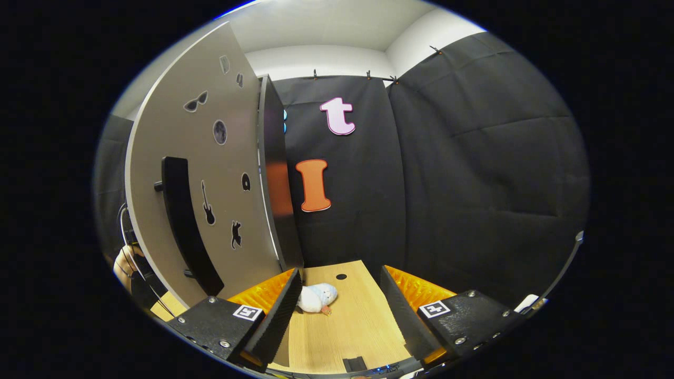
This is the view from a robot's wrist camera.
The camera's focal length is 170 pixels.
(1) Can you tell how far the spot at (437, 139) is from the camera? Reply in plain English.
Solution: The distance between the lens and the spot at (437, 139) is 57.0cm.
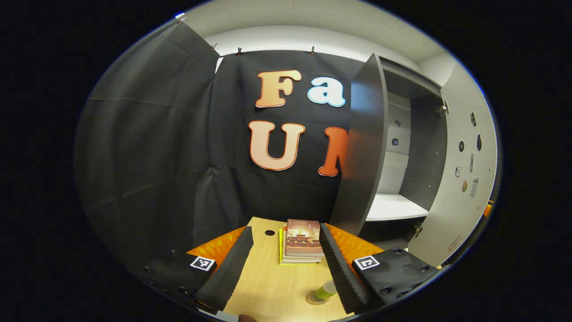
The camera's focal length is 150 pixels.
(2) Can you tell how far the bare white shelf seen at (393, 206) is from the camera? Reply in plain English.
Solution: The distance between the lens and the bare white shelf seen at (393, 206) is 41.9cm.
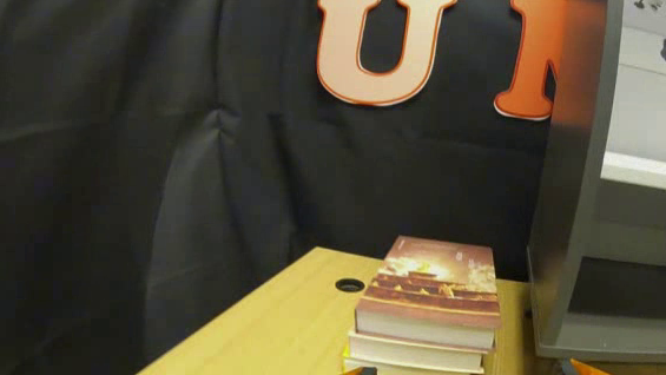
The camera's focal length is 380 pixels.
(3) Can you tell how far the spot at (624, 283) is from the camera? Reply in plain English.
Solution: The distance between the lens and the spot at (624, 283) is 37.9cm.
